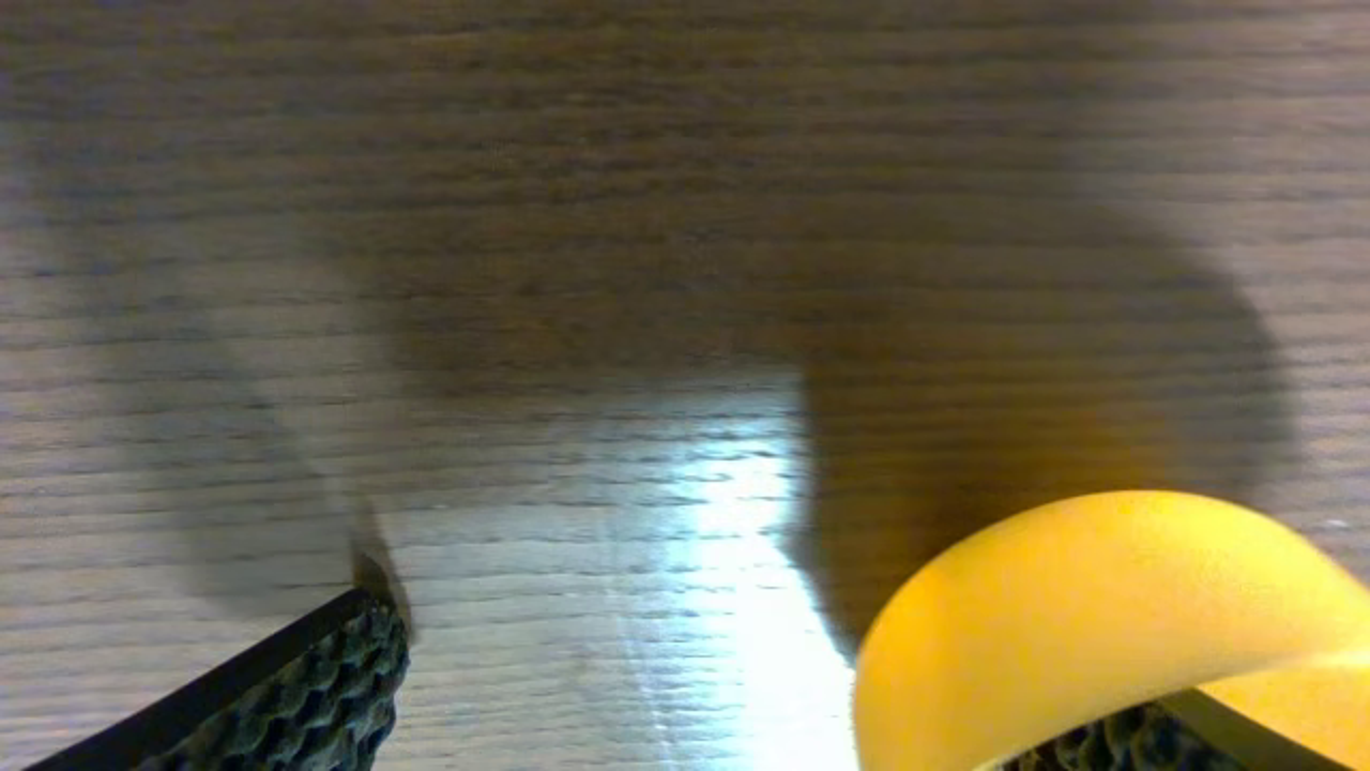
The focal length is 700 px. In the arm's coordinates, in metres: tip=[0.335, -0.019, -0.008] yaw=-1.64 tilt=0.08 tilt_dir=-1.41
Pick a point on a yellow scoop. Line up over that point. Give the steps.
Yellow scoop: pixel (1124, 598)
Where the gripper would land: (681, 609)
Error right in the image ≈ 0.044 m
Error up in the image ≈ 0.022 m
Image right, in the arm's axes = (cos(yaw), sin(yaw)) = (cos(-1.64), sin(-1.64)) = (-0.069, -0.998)
Image up, in the arm's axes = (-sin(yaw), cos(yaw)) = (0.998, -0.069)
Move = error right × image right + error up × image up = 0.044 × (-0.069, -0.998) + 0.022 × (0.998, -0.069) = (0.019, -0.045) m
Target = tip + move = (0.335, -0.019) + (0.019, -0.045) = (0.354, -0.064) m
Distance to move = √(0.019² + (-0.045)²) = 0.049 m
Already lined up (within 0.02 m)? 0.049 ≥ 0.02, so no
